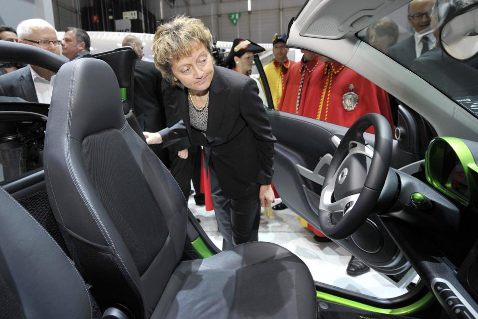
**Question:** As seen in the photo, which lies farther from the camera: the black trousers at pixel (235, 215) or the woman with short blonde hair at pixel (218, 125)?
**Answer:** The black trousers.

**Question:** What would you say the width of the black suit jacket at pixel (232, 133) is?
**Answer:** ~45.2 centimetres.

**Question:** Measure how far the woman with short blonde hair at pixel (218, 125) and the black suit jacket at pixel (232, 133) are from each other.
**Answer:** ~7.7 centimetres.

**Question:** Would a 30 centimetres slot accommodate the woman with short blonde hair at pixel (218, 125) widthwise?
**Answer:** No.

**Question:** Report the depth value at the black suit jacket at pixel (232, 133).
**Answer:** ~161.6 centimetres.

